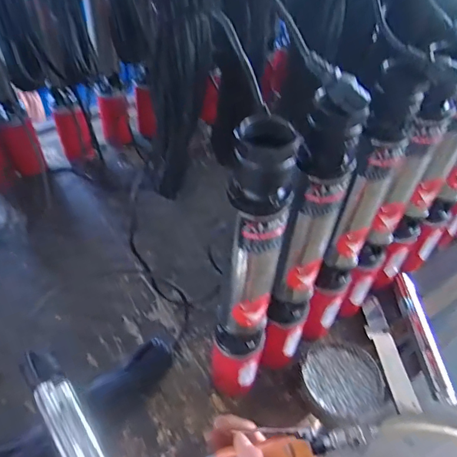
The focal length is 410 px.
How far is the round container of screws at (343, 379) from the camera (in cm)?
72.9
